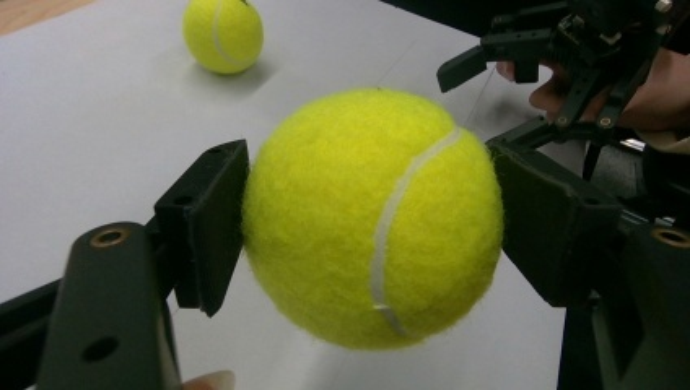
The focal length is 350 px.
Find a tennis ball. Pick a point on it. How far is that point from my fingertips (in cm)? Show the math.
Where the fingertips would meet: pixel (360, 179), depth ≈ 10.8 cm
Tennis ball: pixel (371, 210), depth ≈ 6.0 cm
Forward = object depth - fingertip depth = 6.0 - 10.8 = -4.8 cm
Right of the fingertips ≈ 0.0 cm
Down from the fingertips ≈ 0.7 cm
Distance = sqrt(forward^2 + right^2 + down^2) = sqrt((-4.8)^2 + 0.0^2 + 0.7^2) = 4.9 cm
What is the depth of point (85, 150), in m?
0.248
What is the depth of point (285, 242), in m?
0.064
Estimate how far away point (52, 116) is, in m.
0.264
